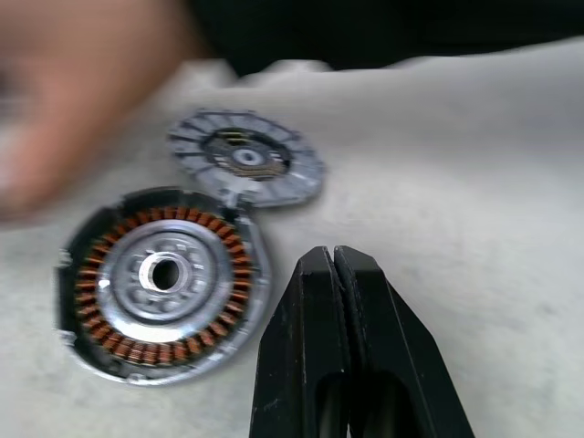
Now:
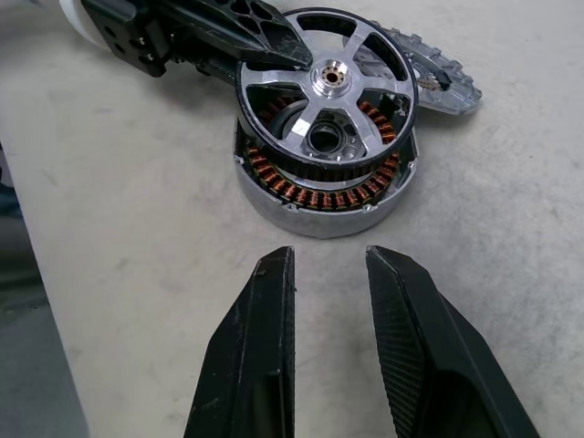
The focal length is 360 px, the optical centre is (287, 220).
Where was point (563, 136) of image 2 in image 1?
[406, 186]
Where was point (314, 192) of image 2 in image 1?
[165, 347]
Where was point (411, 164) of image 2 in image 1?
[262, 287]
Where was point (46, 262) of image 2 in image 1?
out of view
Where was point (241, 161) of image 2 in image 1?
[71, 336]
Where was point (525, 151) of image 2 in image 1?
[376, 212]
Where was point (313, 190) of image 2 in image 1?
[164, 344]
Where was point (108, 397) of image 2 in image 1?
out of view
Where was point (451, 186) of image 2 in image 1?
hidden
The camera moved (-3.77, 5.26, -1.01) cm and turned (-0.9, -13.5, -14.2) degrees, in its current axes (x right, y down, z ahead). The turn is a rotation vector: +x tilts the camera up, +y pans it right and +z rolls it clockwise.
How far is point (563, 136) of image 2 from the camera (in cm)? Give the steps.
In image 1: (406, 186)
Lens distortion: small
With the camera's turn undone = (406, 186) rotated by (0.9, 13.5, 14.2) degrees = (516, 221)
Parallax in y = 221 - 136 = 85 px
Pixels from centre = 221 - 220 = 1 px
Depth = (focal length × move down - pixels from centre × move ahead) / parallax = (360 × 5.26 - 1 × (-1.01)) / 85 = (1893.6 - (-1.01)) / 85 = 1894.61 / 85 = 22.3 cm
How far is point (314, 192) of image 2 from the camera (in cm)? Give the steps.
In image 1: (165, 347)
Lens distortion: small
With the camera's turn undone = (165, 347) rotated by (0.9, 13.5, 14.2) degrees = (229, 312)
Parallax in y = 312 - 192 = 120 px
Pixels from centre = 312 - 220 = 92 px
Depth = (focal length × move down - pixels from centre × move ahead) / parallax = (360 × 5.26 - 92 × (-1.01)) / 120 = (1893.6 - (-92.92)) / 120 = 1986.52 / 120 = 16.6 cm
